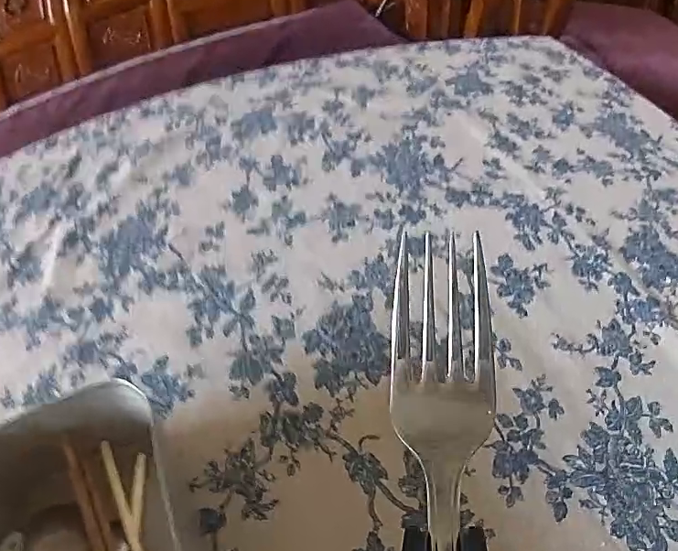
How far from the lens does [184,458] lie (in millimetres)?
282

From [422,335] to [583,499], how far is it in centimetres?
15.1

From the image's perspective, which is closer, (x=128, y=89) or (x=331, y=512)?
(x=331, y=512)

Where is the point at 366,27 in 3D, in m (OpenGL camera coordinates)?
(0.034, 0.500, -1.056)

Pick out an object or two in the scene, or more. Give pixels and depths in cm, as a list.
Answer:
- steel fork (444, 423): 13.9 cm
- tabletop (629, 258): 36.5 cm
- grey utensil box (59, 424): 26.0 cm

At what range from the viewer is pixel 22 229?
47.4 cm

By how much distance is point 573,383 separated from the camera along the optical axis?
29.1 cm

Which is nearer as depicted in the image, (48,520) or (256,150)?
(48,520)

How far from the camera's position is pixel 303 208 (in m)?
0.431

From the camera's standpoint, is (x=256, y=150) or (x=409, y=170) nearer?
(x=409, y=170)

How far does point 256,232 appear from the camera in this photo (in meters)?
0.415

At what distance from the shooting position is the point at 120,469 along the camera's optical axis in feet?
0.895

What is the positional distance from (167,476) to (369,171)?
1.017 feet

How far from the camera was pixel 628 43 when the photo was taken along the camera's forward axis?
0.962 meters

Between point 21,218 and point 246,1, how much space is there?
87.4cm

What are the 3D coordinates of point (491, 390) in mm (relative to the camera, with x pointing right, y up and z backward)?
(40, -30, -143)

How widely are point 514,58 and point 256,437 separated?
1.893 ft

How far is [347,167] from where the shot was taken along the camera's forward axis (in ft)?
1.542
